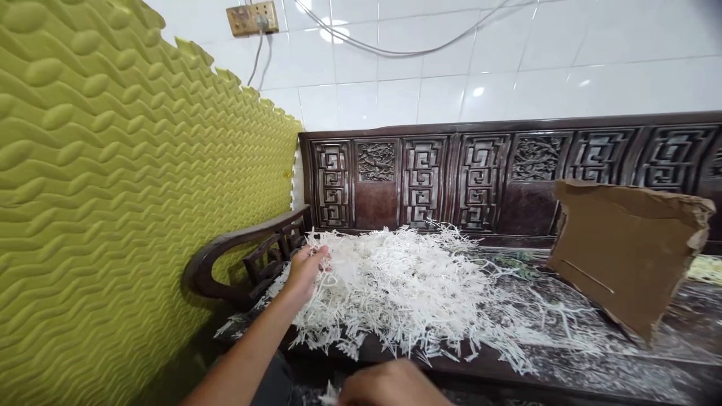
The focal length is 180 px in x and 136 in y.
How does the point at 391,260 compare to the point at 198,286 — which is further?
the point at 391,260

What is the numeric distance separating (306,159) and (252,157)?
1.079ft

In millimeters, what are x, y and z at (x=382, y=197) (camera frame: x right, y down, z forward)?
(96, -39, 739)

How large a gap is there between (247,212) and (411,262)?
0.55 m

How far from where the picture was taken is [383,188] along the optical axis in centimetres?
73.3

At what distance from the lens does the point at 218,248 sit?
14.74 inches

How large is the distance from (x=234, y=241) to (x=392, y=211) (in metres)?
0.56

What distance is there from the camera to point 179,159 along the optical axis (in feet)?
0.83

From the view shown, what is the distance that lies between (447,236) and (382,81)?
0.80 m

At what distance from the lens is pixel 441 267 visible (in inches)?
19.83

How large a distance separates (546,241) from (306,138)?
1148 mm

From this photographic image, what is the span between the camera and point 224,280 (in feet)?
1.68

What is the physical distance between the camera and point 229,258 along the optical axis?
1.678 feet

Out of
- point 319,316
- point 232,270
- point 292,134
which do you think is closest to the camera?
point 319,316

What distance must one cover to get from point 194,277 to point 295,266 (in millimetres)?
204

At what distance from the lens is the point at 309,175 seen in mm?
784

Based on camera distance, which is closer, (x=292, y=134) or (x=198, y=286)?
(x=198, y=286)

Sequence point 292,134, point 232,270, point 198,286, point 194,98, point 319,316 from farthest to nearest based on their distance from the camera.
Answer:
point 292,134 > point 232,270 > point 319,316 > point 198,286 > point 194,98

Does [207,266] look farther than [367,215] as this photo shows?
No

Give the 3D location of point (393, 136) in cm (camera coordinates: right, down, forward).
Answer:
(13.4, -35.6, 68.9)

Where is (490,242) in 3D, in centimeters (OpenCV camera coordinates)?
(56.0, 21.5, 75.6)

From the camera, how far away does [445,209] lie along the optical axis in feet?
2.40

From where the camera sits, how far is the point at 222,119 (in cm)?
31.1
